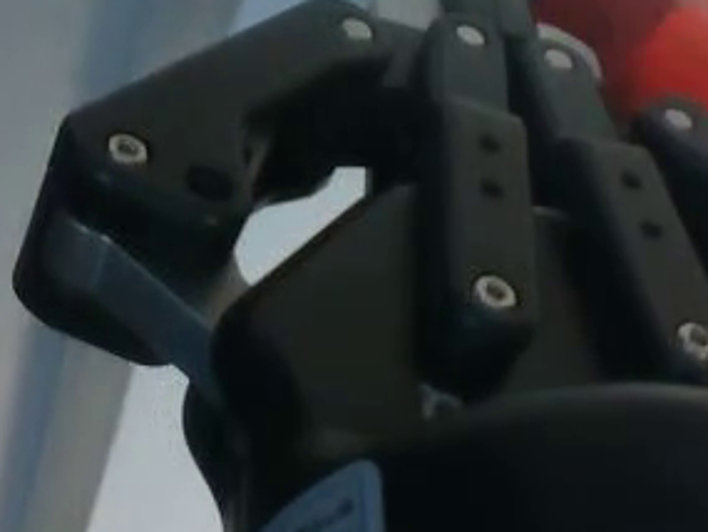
[INFO] the spot at pixel [455, 63] observed depth: 18.4 cm.
[INFO] relative depth the spot at pixel [512, 140] wrt the spot at pixel [480, 488]: 5.4 cm.
[INFO] d(the spot at pixel [455, 63], the spot at pixel [244, 202]): 4.1 cm.
